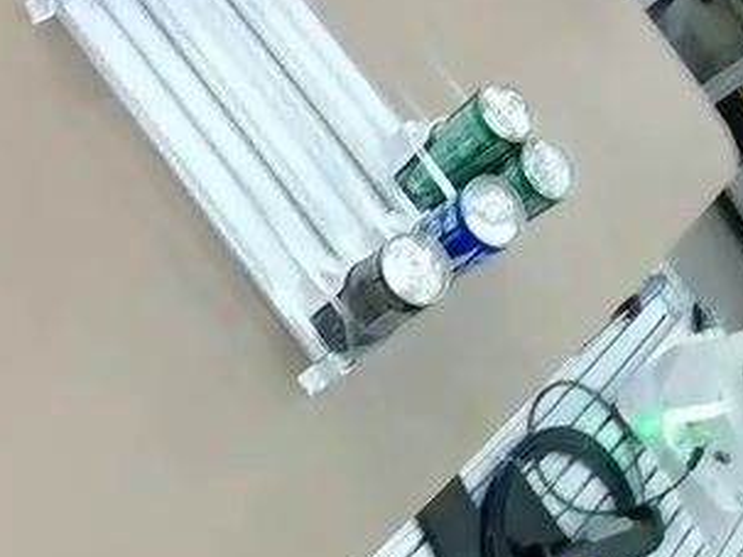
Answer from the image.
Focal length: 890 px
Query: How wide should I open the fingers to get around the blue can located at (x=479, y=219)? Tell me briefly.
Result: Roughly 6.5cm.
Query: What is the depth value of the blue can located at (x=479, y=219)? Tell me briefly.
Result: About 58.5cm.
